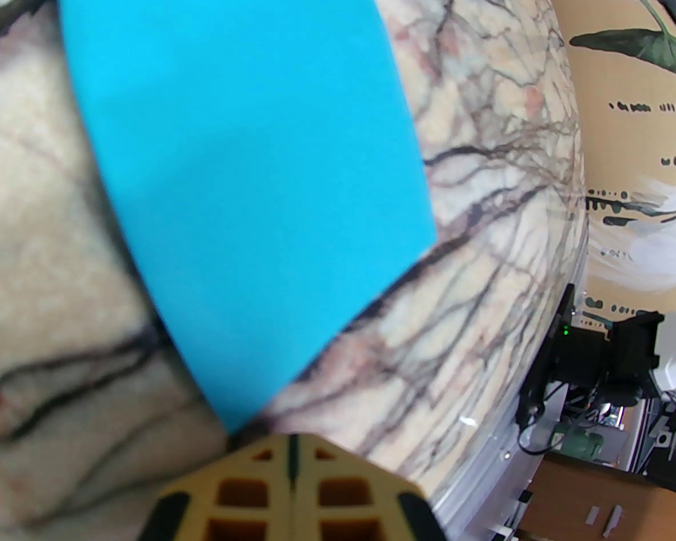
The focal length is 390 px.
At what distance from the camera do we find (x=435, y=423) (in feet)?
0.555

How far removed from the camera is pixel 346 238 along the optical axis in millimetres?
101

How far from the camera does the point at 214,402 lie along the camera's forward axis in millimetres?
78

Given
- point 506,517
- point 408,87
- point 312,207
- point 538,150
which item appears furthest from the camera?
point 506,517

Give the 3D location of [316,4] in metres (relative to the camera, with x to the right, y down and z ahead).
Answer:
(-0.004, -0.071, 0.083)

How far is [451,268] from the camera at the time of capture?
0.499ft

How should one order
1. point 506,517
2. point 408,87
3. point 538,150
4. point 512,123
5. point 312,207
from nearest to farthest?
point 312,207
point 408,87
point 512,123
point 538,150
point 506,517

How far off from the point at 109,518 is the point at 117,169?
80 mm

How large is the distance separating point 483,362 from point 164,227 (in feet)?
0.618

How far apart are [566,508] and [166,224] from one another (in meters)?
3.438

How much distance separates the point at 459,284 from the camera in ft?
0.524

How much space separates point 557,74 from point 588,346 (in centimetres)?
28.6

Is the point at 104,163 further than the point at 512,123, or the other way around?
the point at 512,123

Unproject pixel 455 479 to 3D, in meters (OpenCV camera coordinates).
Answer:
(0.083, 0.140, 0.219)

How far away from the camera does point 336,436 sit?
116 mm

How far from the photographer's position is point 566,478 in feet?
7.682

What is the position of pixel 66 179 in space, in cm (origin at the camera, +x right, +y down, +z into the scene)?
(-4.7, -1.6, 5.2)

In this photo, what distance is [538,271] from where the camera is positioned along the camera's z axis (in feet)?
0.876

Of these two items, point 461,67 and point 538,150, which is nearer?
point 461,67

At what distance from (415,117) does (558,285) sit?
31.5 centimetres

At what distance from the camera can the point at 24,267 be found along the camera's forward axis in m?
0.049

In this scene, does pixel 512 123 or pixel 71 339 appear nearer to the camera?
pixel 71 339

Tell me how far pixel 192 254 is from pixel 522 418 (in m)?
0.349
